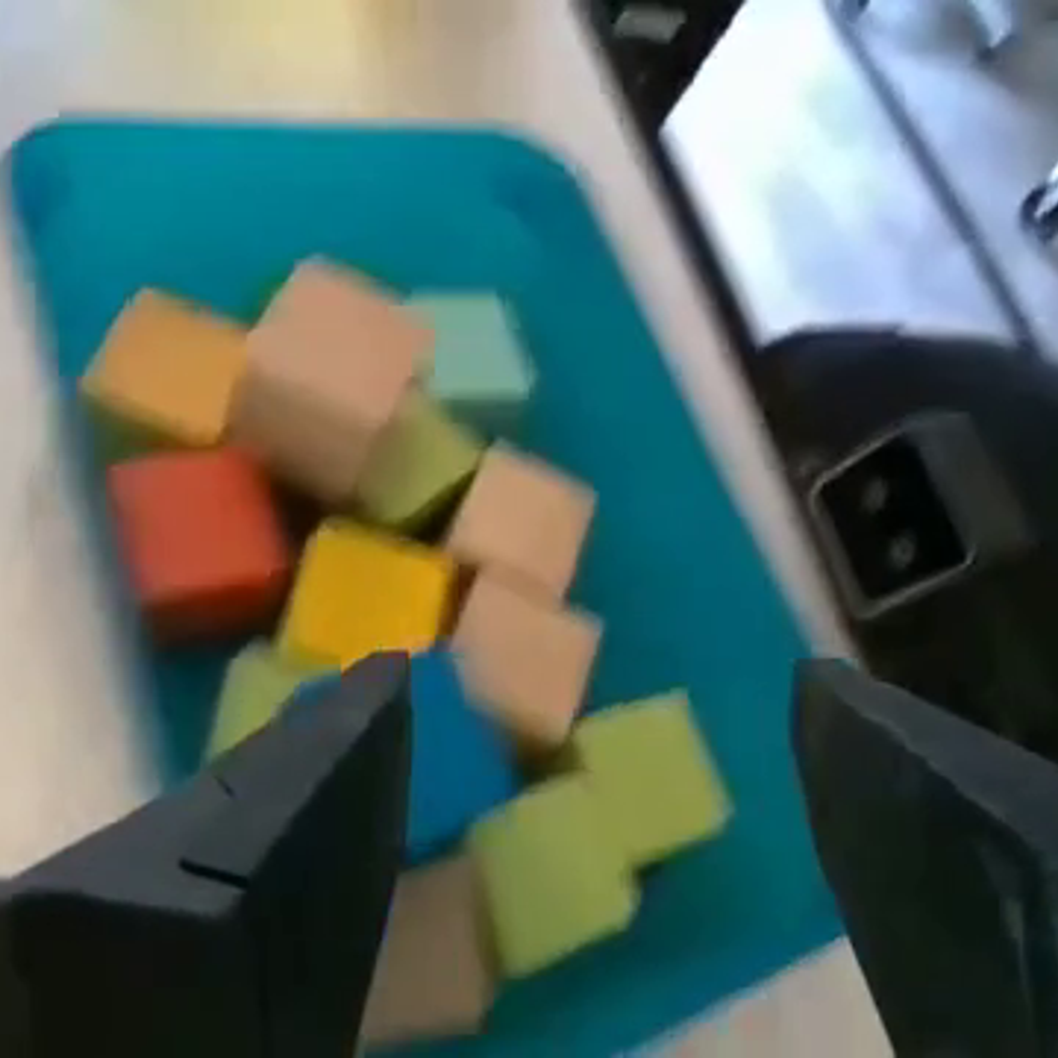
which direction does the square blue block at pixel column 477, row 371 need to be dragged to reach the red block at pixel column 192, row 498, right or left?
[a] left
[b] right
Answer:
a
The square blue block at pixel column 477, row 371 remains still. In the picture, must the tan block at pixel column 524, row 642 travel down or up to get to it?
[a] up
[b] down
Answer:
a
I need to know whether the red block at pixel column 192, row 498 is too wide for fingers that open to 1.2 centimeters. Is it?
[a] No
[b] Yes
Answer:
b
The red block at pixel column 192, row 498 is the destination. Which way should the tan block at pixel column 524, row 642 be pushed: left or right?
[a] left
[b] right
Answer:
a
